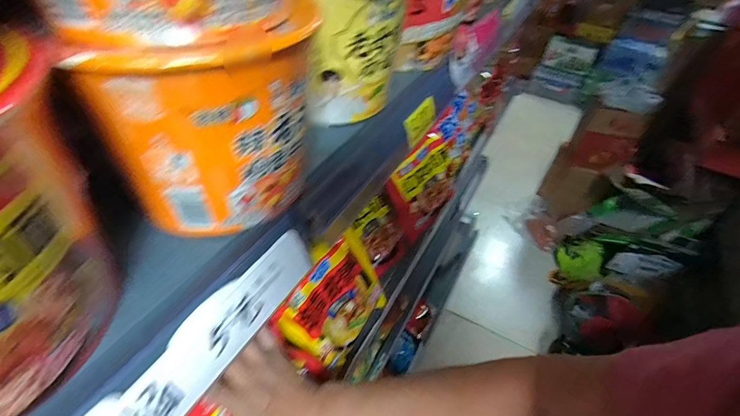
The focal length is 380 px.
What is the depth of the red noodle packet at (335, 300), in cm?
51.3
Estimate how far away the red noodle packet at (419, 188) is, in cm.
69.7
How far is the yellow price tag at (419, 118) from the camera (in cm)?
37.3
